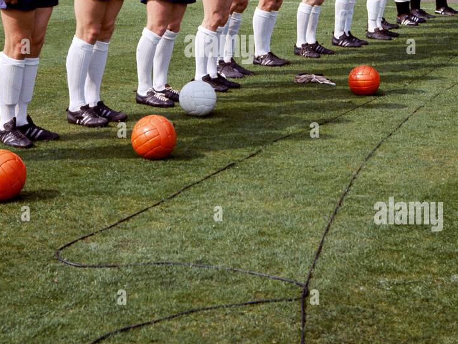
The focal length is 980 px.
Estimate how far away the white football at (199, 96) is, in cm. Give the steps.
Opposite edges: (178, 98), (216, 98)
Physical span: about 29.0 cm
Span in pixels = 216 - 178 = 38 px
Depth = focal length * physical span / span in pixels = 980 * 29.0 / 38 = 747.9 cm
